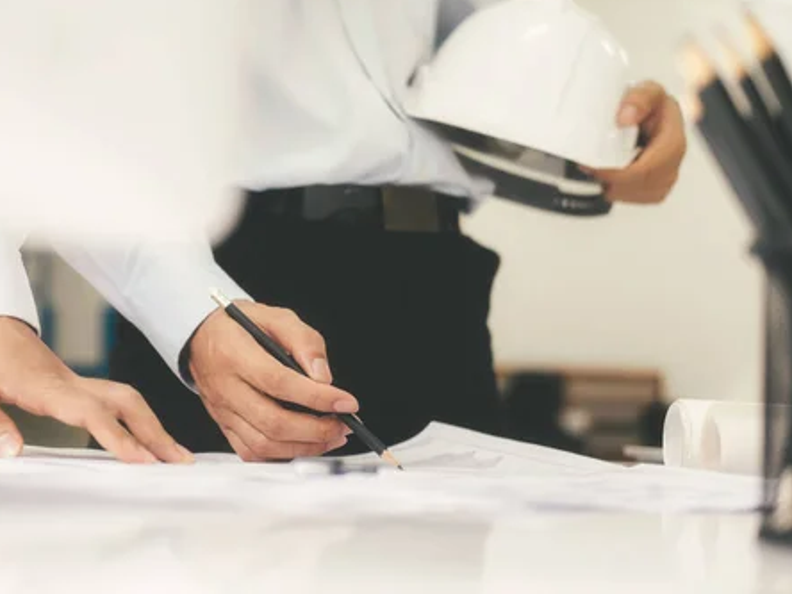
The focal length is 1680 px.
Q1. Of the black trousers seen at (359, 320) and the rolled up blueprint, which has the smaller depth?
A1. the rolled up blueprint

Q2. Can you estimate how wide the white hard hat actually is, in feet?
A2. 0.7 feet

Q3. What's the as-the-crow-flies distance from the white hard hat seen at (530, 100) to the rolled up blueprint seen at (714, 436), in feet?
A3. 1.2 feet

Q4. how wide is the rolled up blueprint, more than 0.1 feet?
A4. yes

